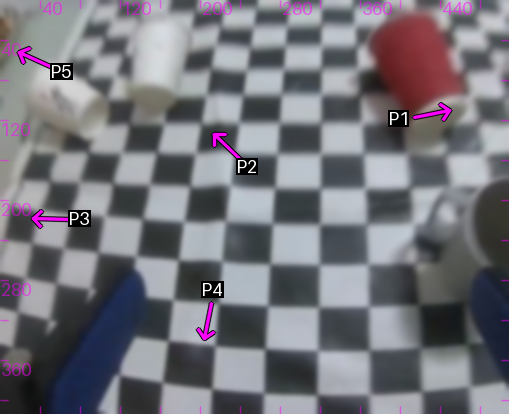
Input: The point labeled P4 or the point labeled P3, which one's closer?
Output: Closer: the point labeled P4
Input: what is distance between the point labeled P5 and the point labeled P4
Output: Just about 0.521 m.
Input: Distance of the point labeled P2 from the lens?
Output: 0.446 m, roughly.
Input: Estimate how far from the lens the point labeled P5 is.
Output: Approximately 0.571 m.
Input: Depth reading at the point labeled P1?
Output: Estimated at 0.369 m.
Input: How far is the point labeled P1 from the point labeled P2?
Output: Somewhere around 0.240 m.
